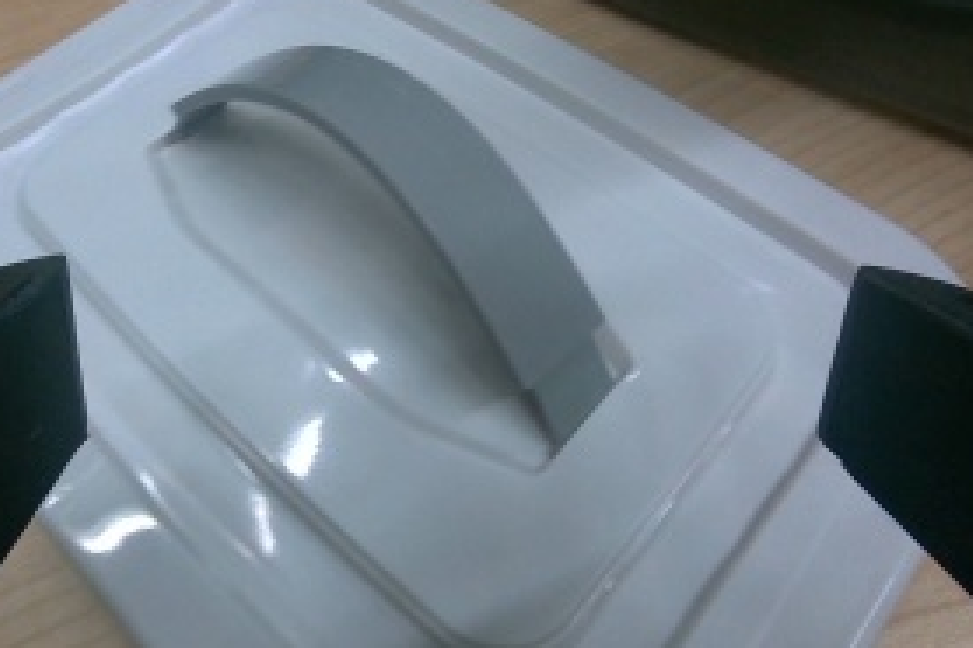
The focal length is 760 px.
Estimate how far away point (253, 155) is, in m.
0.21
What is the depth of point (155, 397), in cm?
16.8
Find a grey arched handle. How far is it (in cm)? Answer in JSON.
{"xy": [383, 113], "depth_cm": 14.8}
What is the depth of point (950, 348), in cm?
7.2
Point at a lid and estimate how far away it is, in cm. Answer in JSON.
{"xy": [533, 222], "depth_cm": 15.0}
